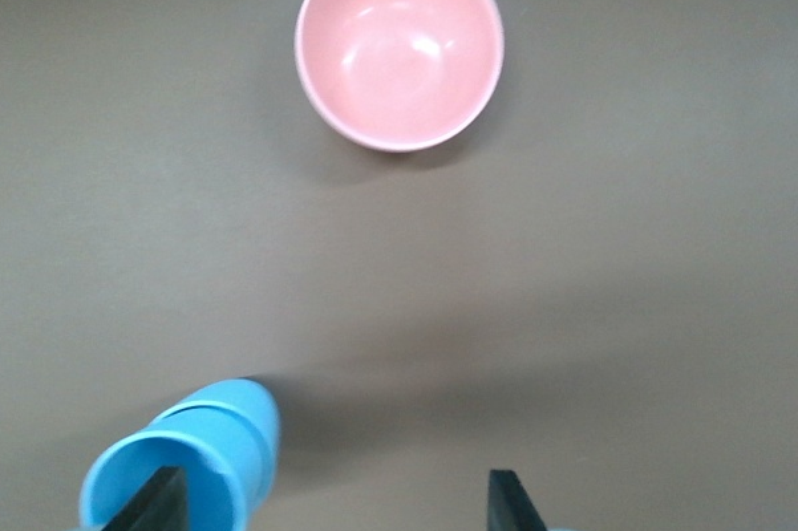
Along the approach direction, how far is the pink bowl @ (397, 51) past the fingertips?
23.5 cm

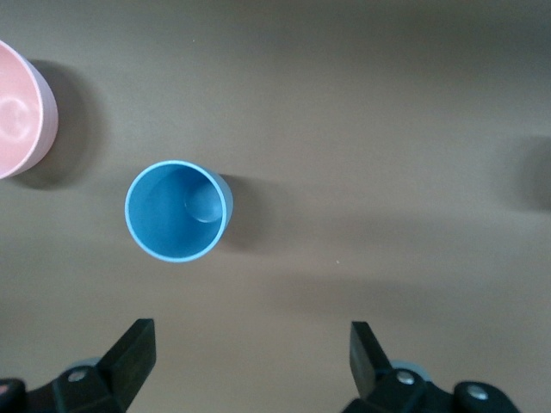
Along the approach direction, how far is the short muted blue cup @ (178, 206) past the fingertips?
18.7 cm

